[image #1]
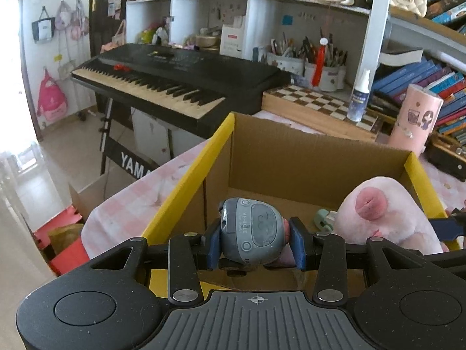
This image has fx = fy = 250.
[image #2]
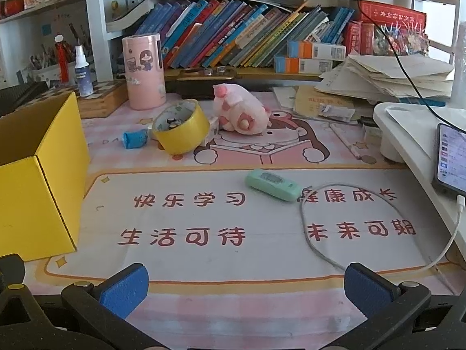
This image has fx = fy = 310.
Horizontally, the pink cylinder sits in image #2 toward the left.
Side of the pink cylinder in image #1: right.
